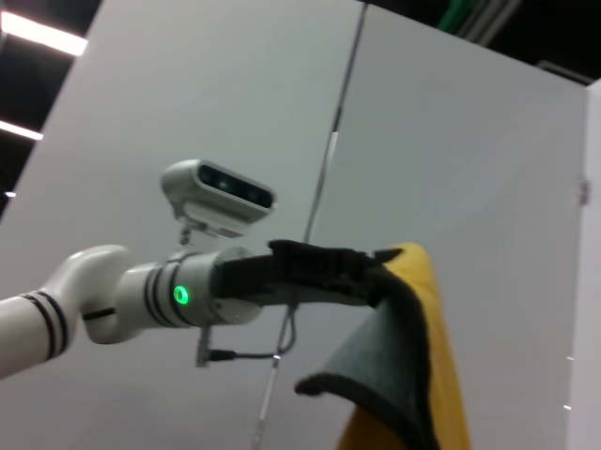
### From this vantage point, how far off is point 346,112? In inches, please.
33.4 in

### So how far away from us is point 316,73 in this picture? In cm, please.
85.7 cm

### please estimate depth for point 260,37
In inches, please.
33.8 in

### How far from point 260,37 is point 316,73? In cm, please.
10.0 cm

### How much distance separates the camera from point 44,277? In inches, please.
27.1 in

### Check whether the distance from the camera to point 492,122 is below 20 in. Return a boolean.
false

